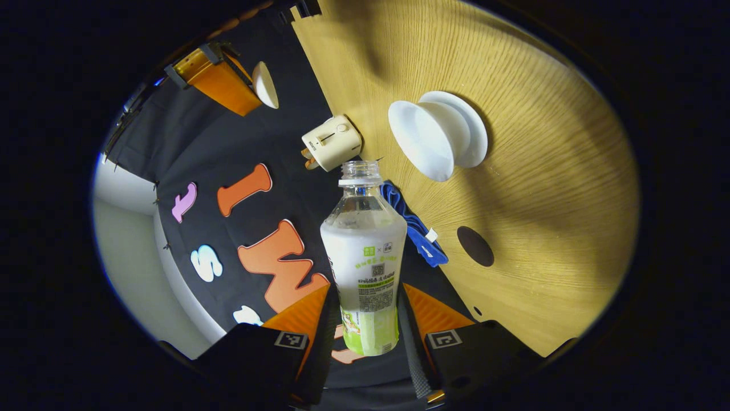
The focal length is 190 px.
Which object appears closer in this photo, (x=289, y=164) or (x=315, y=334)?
(x=315, y=334)

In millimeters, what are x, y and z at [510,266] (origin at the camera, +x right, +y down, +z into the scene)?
(218, 98, 193)

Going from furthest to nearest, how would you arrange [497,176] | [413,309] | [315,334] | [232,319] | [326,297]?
1. [232,319]
2. [497,176]
3. [326,297]
4. [413,309]
5. [315,334]

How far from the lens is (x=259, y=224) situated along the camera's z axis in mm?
639

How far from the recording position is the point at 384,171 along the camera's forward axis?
53.4cm

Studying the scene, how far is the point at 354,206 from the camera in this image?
10.8 cm

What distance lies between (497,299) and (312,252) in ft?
1.94

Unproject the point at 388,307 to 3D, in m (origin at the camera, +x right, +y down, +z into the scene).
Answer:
(0.018, 0.080, 0.111)

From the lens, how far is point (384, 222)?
102 mm

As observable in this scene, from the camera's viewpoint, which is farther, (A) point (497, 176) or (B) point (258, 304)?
(B) point (258, 304)

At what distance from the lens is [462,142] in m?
0.12

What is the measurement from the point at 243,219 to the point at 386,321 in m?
0.75

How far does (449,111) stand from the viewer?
109 mm

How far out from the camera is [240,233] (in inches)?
24.76

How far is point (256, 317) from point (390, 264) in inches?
34.85

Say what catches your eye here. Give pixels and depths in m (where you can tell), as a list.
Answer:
- open teacup [436, 137]
- dark coaster [475, 246]: 0.275 m
- water bottle [365, 257]

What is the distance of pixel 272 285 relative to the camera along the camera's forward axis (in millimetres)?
582

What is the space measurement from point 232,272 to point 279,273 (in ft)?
0.90
